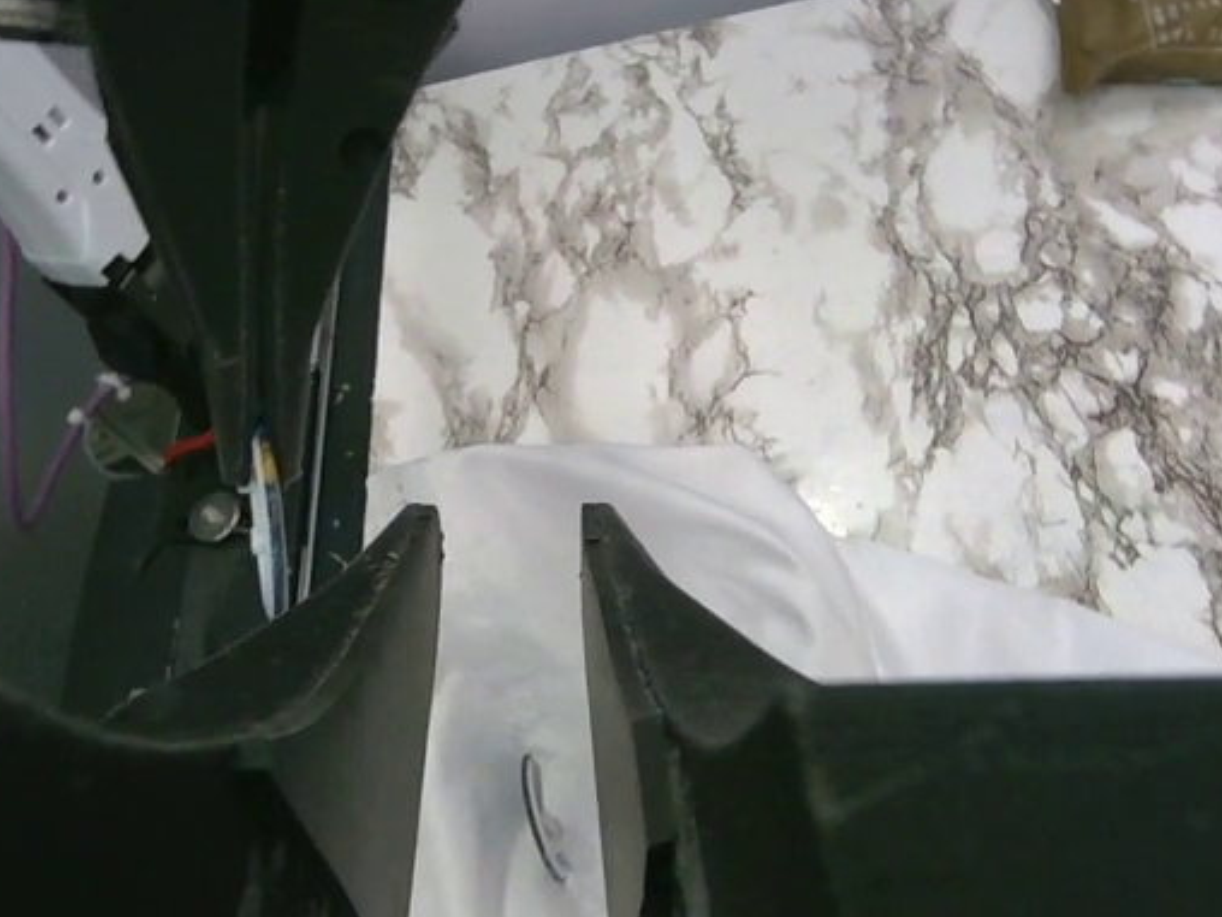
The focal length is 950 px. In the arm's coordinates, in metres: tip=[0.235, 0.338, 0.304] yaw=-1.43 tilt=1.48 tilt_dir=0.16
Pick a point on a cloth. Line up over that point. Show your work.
Cloth: at (843, 607)
Where the gripper would land: (676, 844)
Error right in the picture ≈ 0.072 m
Error up in the picture ≈ 0.060 m
Picture right, in the arm's axes = (cos(yaw), sin(yaw)) = (cos(-1.43), sin(-1.43)) = (0.140, -0.990)
Picture up, in the arm's axes = (-sin(yaw), cos(yaw)) = (0.990, 0.140)
Move = error right × picture right + error up × picture up = 0.072 × (0.140, -0.990) + 0.060 × (0.990, 0.140) = (0.069, -0.063) m
Goal = tip + move = (0.235, 0.338) + (0.069, -0.063) = (0.304, 0.275) m
Length of the move = √(0.069² + (-0.063)²) = 0.093 m
Already lined up (within 0.02 m)? 0.093 ≥ 0.02, so no
